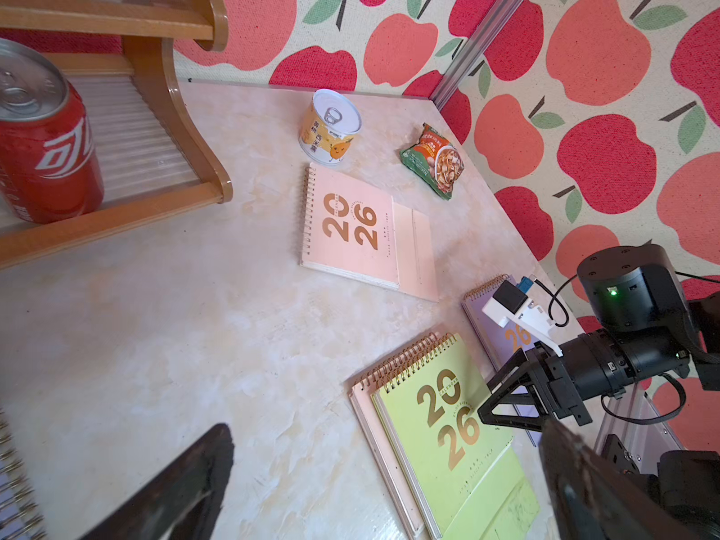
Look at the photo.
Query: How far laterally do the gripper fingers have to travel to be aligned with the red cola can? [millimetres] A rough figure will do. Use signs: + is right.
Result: -202
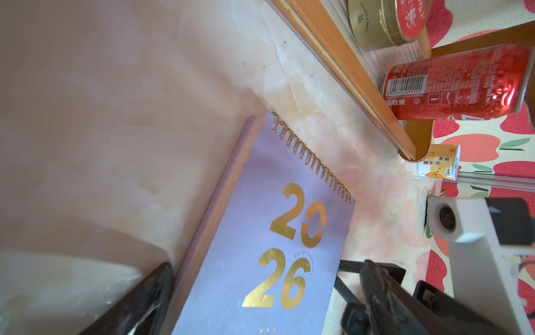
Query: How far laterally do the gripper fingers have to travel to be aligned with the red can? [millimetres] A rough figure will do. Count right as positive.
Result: +196
